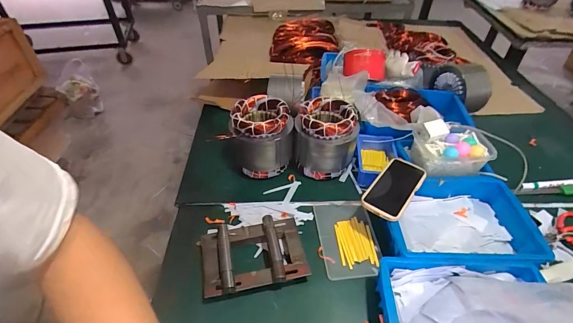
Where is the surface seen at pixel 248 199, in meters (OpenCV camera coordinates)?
(-0.091, 0.091, 0.758)

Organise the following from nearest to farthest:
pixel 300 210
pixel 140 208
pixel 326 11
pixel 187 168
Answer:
pixel 300 210
pixel 187 168
pixel 326 11
pixel 140 208

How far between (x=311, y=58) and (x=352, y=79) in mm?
406

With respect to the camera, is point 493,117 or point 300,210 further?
point 493,117

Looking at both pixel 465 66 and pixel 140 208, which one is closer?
pixel 465 66

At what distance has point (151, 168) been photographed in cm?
205.8

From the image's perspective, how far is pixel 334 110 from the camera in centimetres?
78.6

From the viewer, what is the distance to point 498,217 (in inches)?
27.28

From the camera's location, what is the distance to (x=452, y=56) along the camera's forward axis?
1.035 meters

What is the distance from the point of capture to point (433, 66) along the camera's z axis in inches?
40.88

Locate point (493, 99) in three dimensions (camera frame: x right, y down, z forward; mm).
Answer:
(686, -206, 1046)

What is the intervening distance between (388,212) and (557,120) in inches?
33.86

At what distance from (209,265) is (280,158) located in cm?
30.3

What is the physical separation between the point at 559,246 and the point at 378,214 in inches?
16.26

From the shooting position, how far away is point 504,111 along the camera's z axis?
1.014 metres

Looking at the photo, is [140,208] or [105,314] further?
[140,208]

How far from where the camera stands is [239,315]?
59.1cm

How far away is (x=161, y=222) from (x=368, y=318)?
4.848 feet

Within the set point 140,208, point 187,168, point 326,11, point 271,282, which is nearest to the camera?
point 271,282

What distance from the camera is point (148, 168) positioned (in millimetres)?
2088

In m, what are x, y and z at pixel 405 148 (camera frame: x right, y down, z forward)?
(0.309, -0.033, 0.824)

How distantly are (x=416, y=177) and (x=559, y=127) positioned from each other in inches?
27.38

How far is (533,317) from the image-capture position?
17.23 inches
